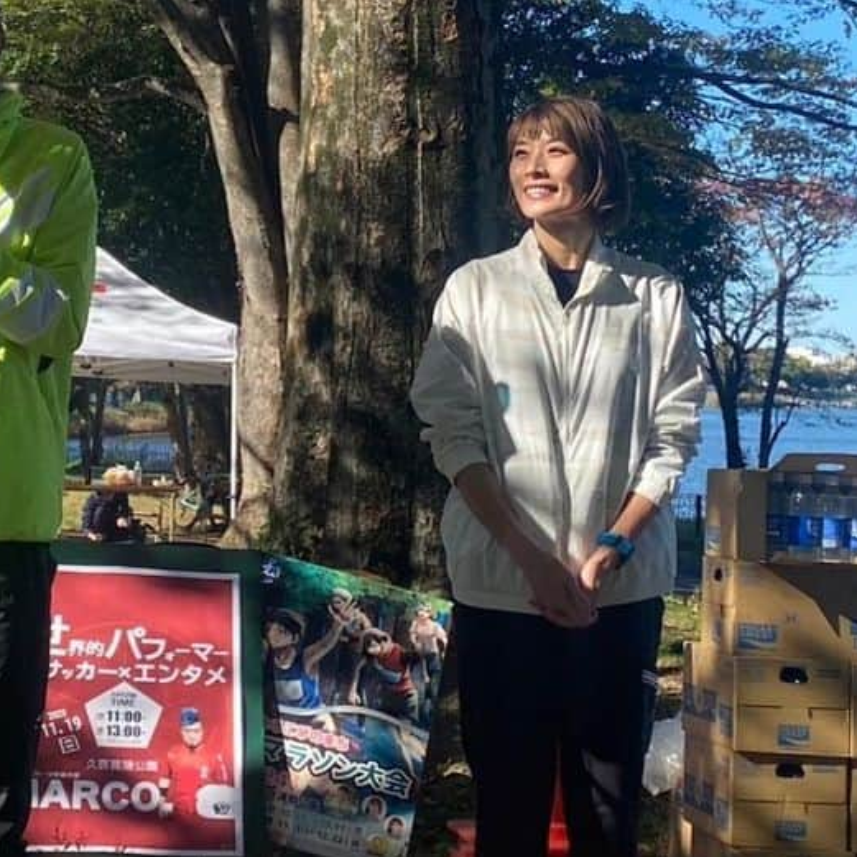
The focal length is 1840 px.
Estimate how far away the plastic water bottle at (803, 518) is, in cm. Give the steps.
Opposite edges: (805, 485), (804, 561)
Real size ≈ 19.1 cm
Apparent size = √((805 - 804)² + (561 - 485)²) = 76 px
Depth = focal length × real size / apparent size = 1840 × 19.1 / 76 = 462.4 cm
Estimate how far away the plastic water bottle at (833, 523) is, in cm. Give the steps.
Opposite edges: (835, 484), (834, 562)
Real size ≈ 19.6 cm
Apparent size = √((835 - 834)² + (562 - 484)²) = 78 px
Depth = focal length × real size / apparent size = 1840 × 19.6 / 78 = 462.4 cm
